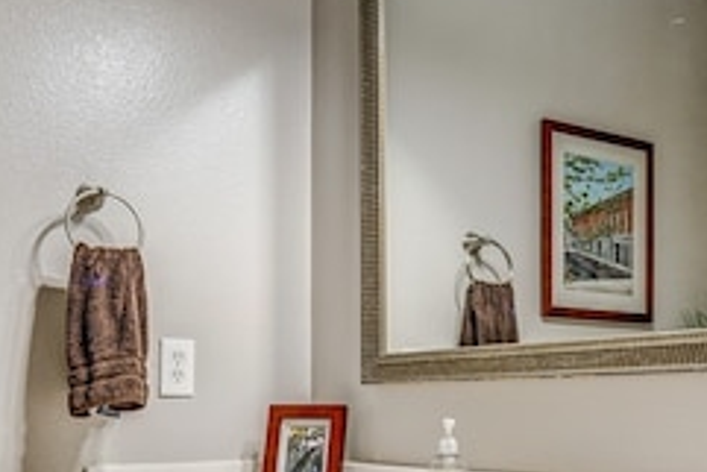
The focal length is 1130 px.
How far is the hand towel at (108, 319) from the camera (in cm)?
202.7
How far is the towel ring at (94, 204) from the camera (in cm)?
213.9
